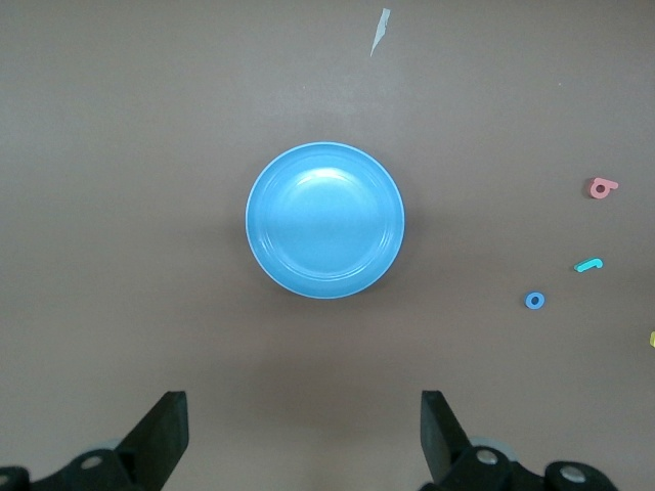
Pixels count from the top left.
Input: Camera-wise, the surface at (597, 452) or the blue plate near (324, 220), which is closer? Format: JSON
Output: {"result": "blue plate near (324, 220)"}
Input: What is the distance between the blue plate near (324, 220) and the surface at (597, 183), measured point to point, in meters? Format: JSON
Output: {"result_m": 0.347}
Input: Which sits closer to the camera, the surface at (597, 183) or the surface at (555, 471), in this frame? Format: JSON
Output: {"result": "surface at (555, 471)"}
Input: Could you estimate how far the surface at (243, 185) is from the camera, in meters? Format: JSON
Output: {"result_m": 0.511}
